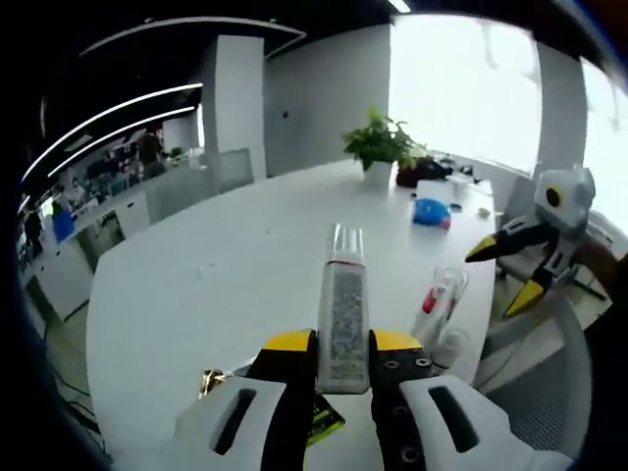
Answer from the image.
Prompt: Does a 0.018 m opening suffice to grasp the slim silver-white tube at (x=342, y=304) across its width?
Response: no

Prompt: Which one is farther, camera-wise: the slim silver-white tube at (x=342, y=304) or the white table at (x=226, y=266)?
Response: the white table

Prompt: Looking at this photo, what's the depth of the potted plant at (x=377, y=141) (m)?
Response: about 0.853 m

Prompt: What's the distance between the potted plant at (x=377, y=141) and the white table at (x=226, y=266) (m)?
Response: about 0.791 m

